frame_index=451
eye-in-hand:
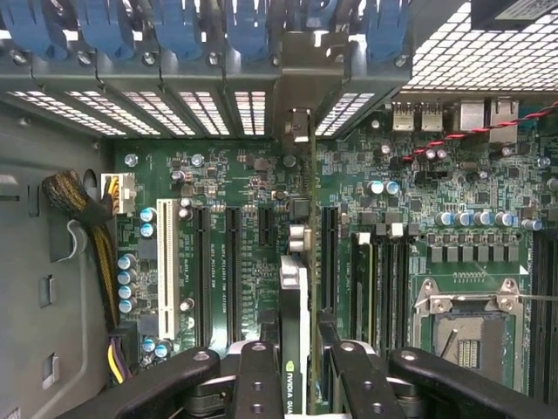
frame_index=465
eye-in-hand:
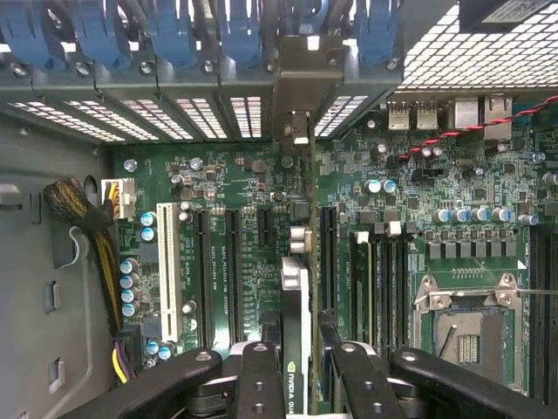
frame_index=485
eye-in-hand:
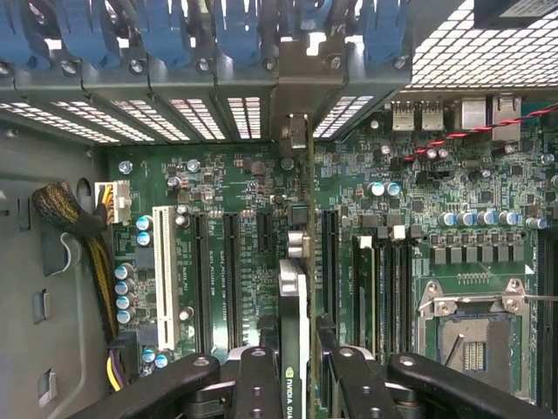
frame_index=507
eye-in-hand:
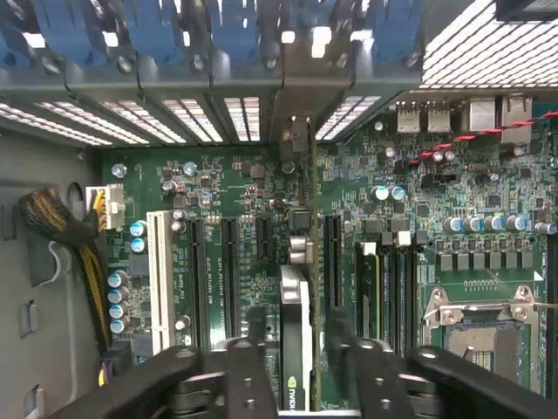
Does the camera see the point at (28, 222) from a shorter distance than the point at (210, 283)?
yes

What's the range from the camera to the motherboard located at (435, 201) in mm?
211

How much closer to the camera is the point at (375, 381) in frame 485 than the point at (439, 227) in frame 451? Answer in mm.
137

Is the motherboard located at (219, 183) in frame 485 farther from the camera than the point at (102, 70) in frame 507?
yes

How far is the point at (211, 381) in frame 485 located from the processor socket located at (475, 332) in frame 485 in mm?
198

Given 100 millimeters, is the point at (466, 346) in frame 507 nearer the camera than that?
no

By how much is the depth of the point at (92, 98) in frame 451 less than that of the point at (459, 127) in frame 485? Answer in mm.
63

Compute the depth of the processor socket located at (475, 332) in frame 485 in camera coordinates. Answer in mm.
222

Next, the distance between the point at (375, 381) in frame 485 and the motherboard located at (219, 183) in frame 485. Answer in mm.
153

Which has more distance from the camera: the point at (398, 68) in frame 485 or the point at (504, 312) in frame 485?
point at (504, 312) in frame 485

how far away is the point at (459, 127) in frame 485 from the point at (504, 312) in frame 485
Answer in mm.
126

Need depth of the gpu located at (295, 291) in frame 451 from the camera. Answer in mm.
136

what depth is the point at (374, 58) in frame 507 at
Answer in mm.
96

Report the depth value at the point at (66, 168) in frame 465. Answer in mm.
177

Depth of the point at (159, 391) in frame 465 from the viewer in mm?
85

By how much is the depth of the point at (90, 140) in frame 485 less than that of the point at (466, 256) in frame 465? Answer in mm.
35

